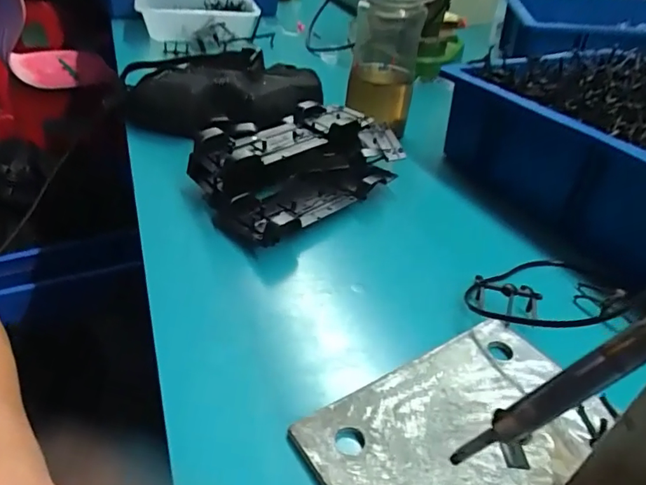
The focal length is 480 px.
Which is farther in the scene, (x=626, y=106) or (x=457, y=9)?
(x=457, y=9)

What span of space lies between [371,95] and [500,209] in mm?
248

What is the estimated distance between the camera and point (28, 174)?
114.8 cm

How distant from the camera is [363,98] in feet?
2.38

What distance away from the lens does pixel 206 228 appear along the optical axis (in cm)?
47.0

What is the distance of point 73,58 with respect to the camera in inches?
55.14

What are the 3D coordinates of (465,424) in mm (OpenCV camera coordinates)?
(90, 116, 311)

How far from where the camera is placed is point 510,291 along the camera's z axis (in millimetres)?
403

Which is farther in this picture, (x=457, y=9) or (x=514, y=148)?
(x=457, y=9)

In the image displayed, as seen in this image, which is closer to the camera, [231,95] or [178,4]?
[231,95]

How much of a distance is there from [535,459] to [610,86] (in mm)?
427

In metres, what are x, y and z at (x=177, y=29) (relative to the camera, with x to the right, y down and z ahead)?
(-0.284, -0.415, 0.922)

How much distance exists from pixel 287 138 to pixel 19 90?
1.18 m

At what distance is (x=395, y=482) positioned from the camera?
27.5cm

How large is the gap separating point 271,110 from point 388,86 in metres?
0.18

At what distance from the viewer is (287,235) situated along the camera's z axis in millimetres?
454

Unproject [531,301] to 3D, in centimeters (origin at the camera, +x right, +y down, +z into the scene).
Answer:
(17.2, 4.9, 40.7)

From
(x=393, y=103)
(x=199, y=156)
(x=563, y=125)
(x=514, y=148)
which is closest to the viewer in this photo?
(x=563, y=125)

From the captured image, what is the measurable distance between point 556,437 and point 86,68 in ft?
4.91

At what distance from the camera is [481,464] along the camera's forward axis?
0.29m

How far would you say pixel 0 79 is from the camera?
168.9 cm

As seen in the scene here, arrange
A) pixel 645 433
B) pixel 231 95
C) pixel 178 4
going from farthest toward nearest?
pixel 178 4 > pixel 231 95 > pixel 645 433

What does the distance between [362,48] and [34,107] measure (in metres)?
0.95
